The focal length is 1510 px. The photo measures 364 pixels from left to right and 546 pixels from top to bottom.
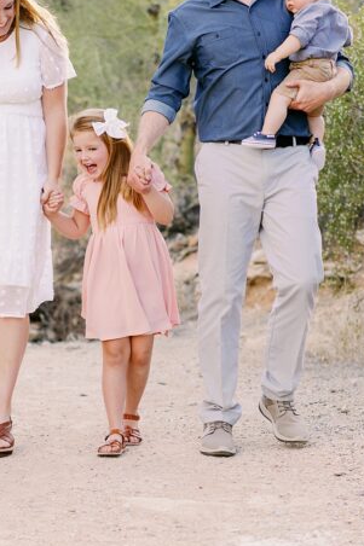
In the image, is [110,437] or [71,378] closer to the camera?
[110,437]

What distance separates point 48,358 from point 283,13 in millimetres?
4352

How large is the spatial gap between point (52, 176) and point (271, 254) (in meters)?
0.91

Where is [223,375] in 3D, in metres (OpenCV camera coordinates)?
(0.16, 0.39, 5.77)

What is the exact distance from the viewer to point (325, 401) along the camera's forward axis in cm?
700

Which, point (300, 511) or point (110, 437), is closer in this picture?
point (300, 511)

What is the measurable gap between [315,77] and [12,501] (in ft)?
6.25

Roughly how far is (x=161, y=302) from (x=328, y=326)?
9.34 feet

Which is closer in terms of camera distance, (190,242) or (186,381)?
(186,381)

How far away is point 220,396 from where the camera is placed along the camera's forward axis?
19.1ft

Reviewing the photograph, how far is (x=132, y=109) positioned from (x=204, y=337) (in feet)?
22.0

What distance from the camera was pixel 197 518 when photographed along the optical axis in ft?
16.1

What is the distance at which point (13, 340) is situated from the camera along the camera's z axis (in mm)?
5804

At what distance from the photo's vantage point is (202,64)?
224 inches

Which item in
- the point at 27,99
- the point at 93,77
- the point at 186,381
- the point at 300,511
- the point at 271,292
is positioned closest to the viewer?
the point at 300,511

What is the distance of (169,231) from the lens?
1218 centimetres

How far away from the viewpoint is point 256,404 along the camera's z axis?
7.18 meters

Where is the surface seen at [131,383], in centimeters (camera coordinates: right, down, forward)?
(-20, 44, 604)

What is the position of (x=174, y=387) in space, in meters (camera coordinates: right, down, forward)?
(-0.04, 0.61, 8.06)

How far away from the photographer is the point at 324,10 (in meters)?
5.60

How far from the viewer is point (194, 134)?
41.5 feet

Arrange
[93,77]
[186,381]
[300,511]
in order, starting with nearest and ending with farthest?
[300,511]
[186,381]
[93,77]

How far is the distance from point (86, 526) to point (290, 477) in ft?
2.86
